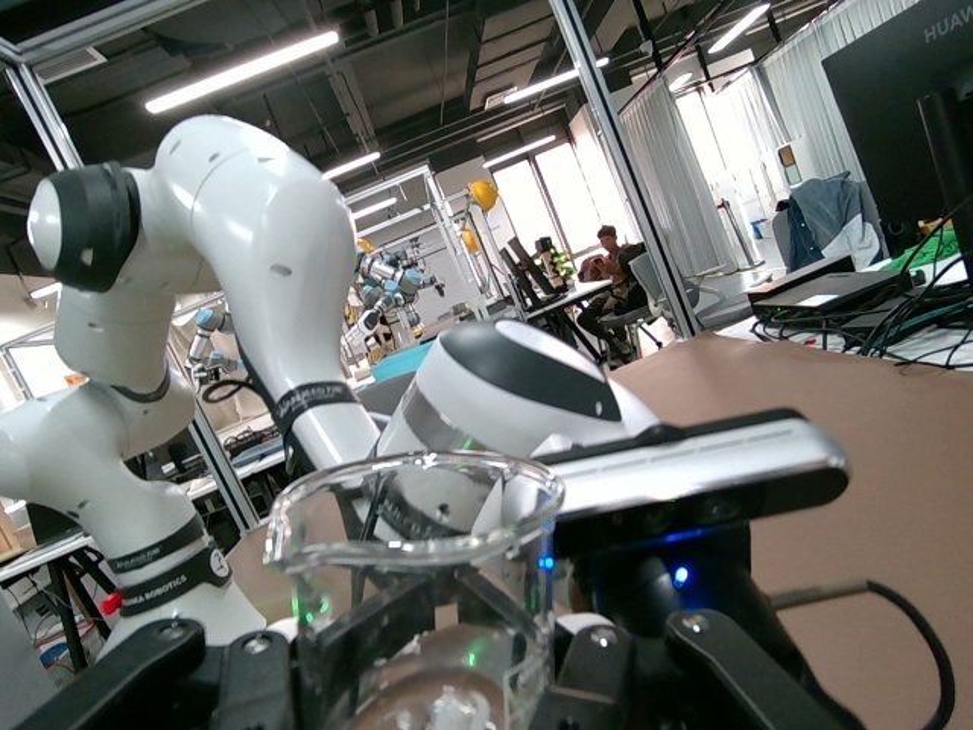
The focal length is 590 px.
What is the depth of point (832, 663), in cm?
39.5
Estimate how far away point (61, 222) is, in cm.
47.3
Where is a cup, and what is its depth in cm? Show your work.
Position in the image: (417, 561)
Edge pixels: (294, 590), (552, 590)
Size in the image = 552 − 294 = 258 px
True size ≈ 4.6 cm
Depth = focal length × true size / size in the image = 590 × 4.6 / 258 = 10.5 cm
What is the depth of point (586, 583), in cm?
25.9
